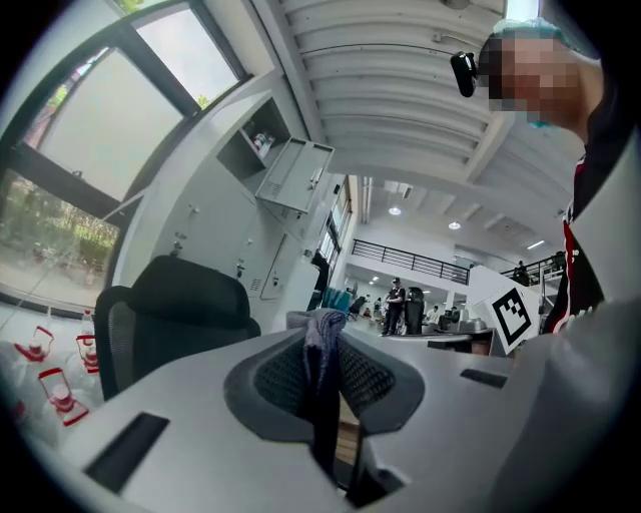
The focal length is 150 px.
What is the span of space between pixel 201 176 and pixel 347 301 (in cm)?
263.6

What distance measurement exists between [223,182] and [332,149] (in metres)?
0.581

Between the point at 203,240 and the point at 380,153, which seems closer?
the point at 203,240

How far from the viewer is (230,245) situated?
58.7 centimetres

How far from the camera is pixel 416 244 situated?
20.997 ft

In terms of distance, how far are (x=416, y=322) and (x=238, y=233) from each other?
2070mm

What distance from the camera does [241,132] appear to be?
1.657ft

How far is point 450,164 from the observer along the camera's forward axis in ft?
4.560

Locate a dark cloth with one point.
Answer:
[323,346]

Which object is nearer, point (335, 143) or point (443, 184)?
point (443, 184)

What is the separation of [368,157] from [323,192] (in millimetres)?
992

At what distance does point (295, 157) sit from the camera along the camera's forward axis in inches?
28.22

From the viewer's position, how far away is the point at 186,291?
0.346m

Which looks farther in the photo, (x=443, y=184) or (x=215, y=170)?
(x=443, y=184)

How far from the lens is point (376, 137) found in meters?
1.556

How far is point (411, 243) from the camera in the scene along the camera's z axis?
253.98 inches

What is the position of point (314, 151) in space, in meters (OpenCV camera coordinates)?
(-0.024, -0.554, 0.732)

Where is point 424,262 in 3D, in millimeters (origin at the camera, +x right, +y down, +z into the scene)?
(4927, 354, 6376)
